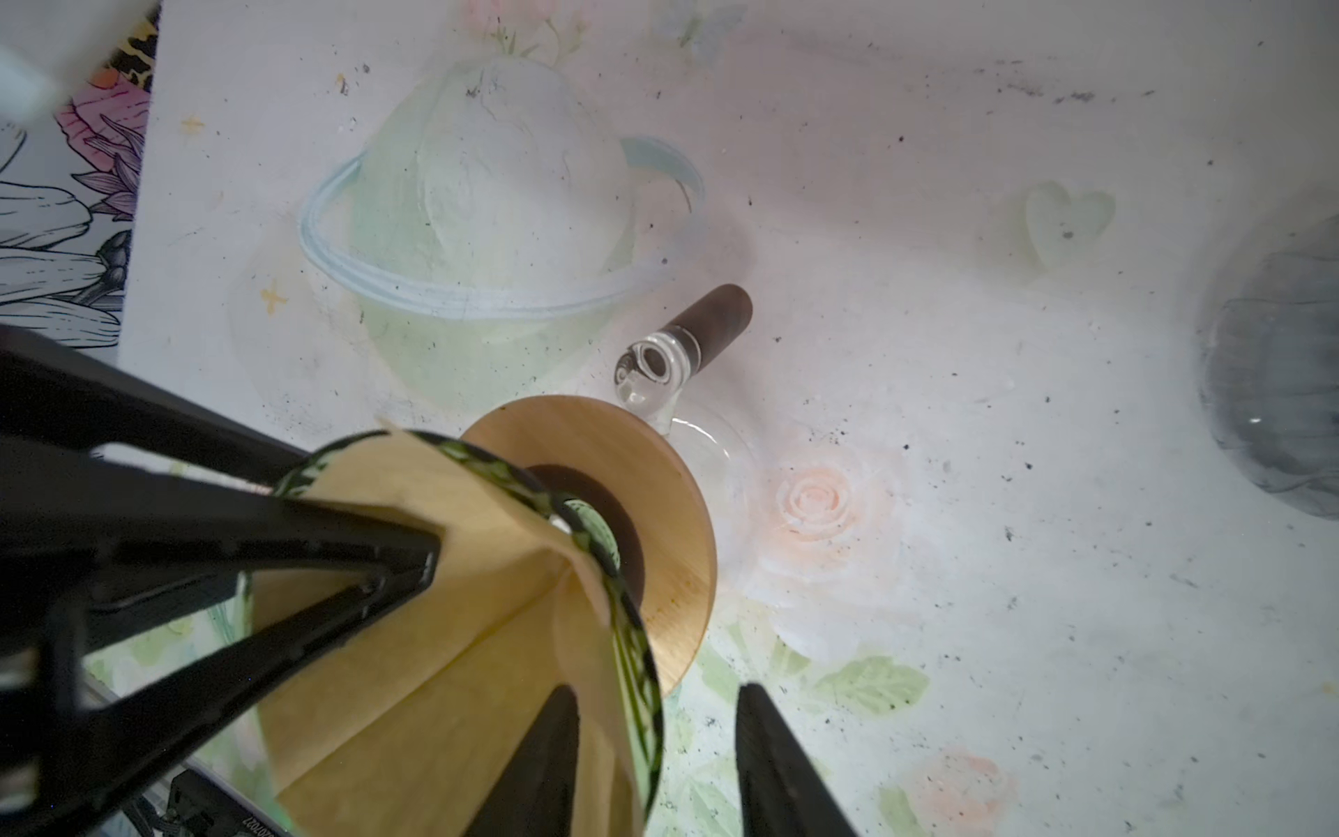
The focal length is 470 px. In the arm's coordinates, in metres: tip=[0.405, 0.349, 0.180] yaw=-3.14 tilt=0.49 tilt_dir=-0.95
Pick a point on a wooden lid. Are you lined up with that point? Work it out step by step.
Wooden lid: pixel (583, 434)
Spot straight below the gripper: (696, 616)
Offset right in the picture ≈ -0.034 m
Offset up in the picture ≈ 0.049 m
Picture right, in the arm's axes = (cos(yaw), sin(yaw)) = (cos(-3.14), sin(-3.14)) = (-1.000, -0.002)
Picture up, in the arm's axes = (-sin(yaw), cos(yaw)) = (0.002, -1.000)
Move = offset right * picture right + offset up * picture up = -0.034 * (-1.000, -0.002) + 0.049 * (0.002, -1.000) = (0.034, -0.049) m
Target = tip + move = (0.405, 0.349) + (0.034, -0.049) = (0.439, 0.300) m
Length of the move = sqrt(0.034^2 + (-0.049)^2) = 0.060 m
Lined up (within 0.02 m)? 0.060 >= 0.02, so no
